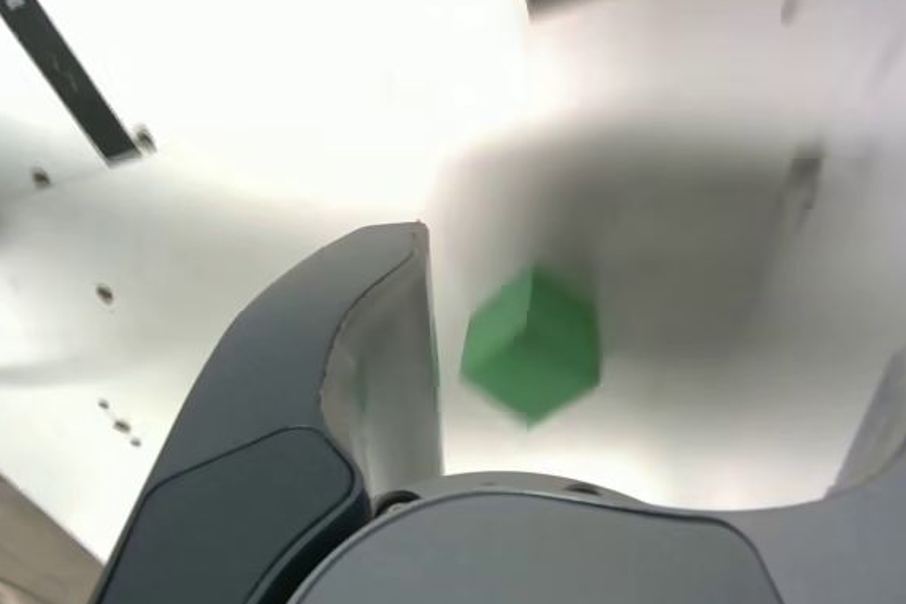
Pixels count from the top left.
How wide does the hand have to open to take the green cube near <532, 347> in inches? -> 2.3 inches
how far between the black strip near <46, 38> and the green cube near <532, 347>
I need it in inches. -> 8.7 inches
